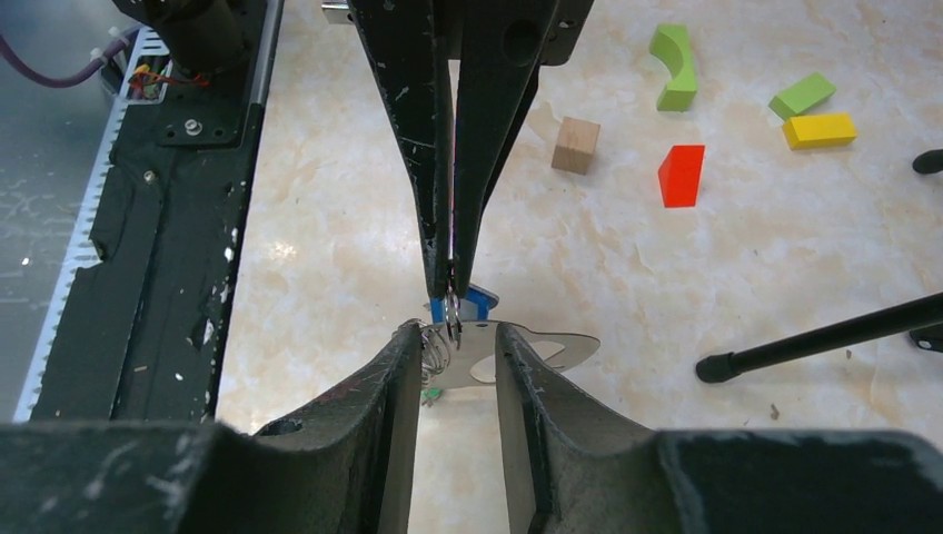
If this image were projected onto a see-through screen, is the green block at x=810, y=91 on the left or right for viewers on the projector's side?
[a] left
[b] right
b
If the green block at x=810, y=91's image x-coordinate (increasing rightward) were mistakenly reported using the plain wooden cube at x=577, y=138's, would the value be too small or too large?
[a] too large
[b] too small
b
